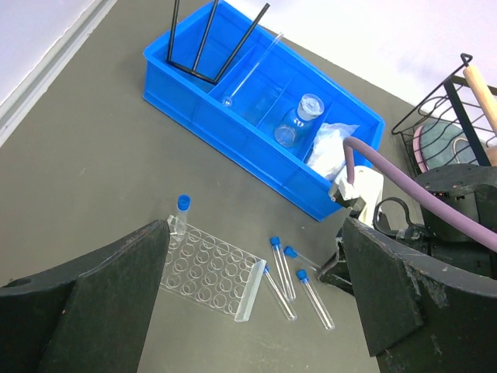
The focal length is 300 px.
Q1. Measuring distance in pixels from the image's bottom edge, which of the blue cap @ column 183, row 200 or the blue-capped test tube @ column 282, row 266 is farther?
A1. the blue cap

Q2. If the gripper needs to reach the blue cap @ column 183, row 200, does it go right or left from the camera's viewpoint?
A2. left

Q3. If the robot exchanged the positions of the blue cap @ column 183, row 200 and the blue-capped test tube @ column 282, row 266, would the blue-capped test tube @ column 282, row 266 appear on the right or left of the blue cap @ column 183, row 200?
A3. left

